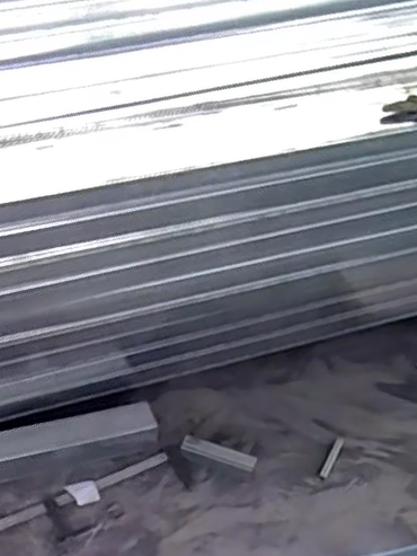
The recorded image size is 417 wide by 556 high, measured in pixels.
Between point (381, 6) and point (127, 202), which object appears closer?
point (127, 202)

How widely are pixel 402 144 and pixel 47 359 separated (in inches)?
34.80

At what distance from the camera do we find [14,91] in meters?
1.557

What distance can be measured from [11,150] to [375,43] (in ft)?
3.036

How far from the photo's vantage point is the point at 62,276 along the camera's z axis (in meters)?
1.455

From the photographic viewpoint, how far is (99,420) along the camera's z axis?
5.386ft

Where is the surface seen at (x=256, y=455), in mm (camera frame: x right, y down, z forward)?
(109, 411, 1684)

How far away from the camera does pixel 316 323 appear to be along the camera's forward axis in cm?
189.5

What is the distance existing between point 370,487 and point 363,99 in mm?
891

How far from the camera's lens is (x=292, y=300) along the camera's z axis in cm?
180.4

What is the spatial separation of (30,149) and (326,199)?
0.641m

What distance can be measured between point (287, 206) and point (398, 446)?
0.646m

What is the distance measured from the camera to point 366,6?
1942 mm

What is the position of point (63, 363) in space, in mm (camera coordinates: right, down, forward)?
(-324, 192, 1588)

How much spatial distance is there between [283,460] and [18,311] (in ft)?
2.331

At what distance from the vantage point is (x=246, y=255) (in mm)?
1625

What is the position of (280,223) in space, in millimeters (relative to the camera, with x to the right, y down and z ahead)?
(149, -113, 1608)

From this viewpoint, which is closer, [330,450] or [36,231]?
[36,231]

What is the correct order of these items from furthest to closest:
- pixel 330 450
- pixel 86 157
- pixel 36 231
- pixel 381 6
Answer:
pixel 381 6
pixel 330 450
pixel 86 157
pixel 36 231

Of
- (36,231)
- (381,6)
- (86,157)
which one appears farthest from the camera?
(381,6)

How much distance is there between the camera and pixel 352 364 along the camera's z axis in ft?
6.424

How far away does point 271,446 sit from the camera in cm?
175.6

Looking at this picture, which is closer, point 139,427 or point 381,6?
point 139,427
